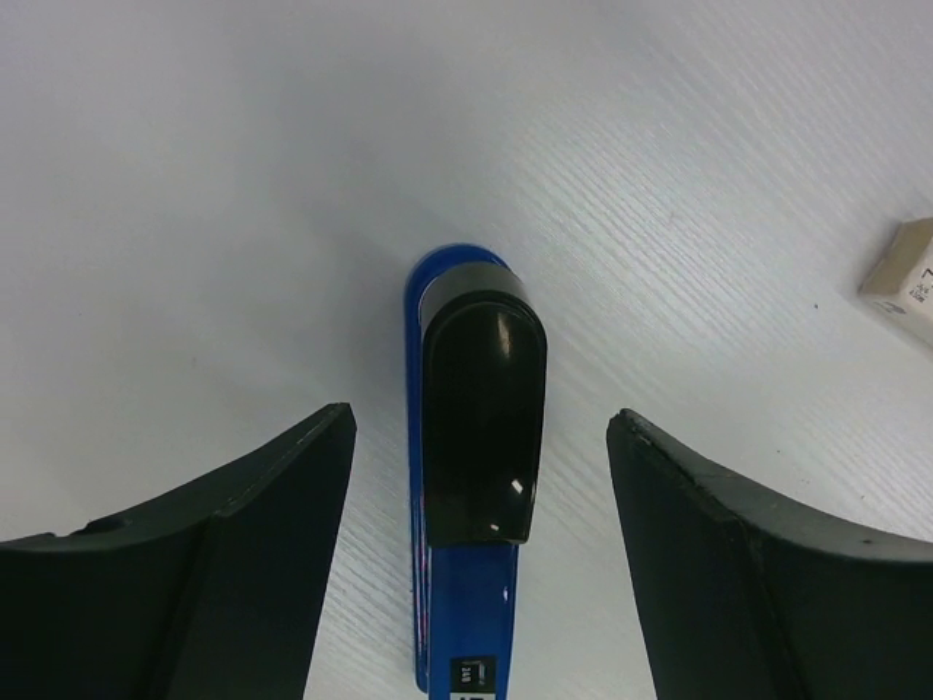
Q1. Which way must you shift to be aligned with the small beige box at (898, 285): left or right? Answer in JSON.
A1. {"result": "right"}

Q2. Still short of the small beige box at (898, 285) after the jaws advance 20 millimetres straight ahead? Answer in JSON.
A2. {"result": true}

